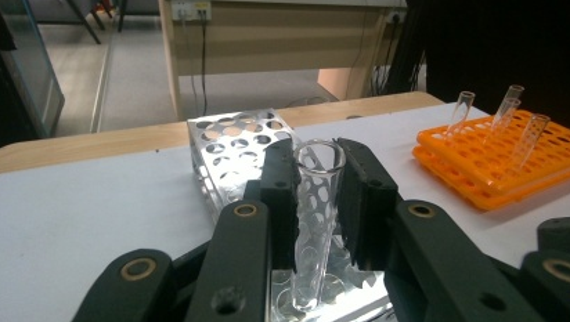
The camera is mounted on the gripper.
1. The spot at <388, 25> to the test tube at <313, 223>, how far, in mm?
about 1858 millimetres
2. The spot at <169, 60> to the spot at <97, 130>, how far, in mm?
about 573 millimetres
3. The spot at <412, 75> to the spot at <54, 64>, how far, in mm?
about 2625 millimetres
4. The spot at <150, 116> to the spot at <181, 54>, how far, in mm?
about 547 millimetres
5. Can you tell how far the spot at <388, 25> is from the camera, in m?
about 1.684 metres
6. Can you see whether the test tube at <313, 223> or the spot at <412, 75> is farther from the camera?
the spot at <412, 75>
